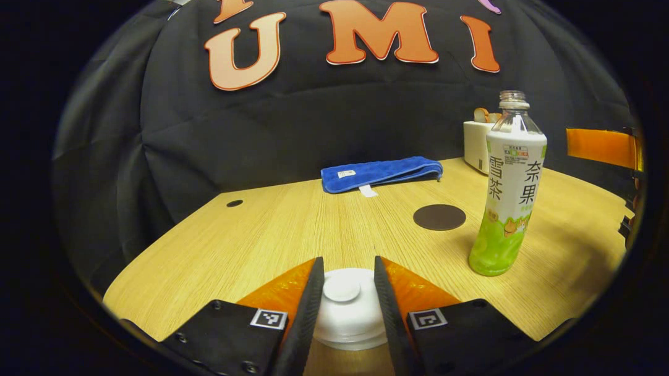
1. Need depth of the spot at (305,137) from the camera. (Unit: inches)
23.6in
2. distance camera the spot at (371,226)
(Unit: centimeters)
34.2cm
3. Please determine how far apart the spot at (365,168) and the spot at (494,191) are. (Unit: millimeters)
467mm
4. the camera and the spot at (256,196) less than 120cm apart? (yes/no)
Yes
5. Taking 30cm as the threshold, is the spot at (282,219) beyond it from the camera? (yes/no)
Yes
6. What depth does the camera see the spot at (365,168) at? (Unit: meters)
0.595m
